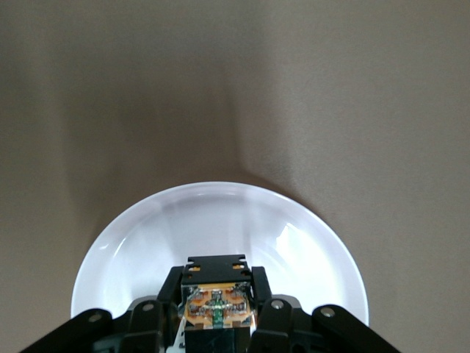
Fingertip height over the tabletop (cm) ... 2.3
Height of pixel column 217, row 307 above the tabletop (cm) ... 5.0
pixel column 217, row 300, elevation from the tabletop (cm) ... 5.0
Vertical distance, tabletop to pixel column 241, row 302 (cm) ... 4.8
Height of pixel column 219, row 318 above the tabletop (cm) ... 5.1
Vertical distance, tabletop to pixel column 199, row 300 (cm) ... 5.0
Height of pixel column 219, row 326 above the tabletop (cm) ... 5.2
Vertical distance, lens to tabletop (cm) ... 17.5
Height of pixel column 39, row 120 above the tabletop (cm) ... 0.0
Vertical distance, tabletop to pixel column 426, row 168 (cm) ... 0.0
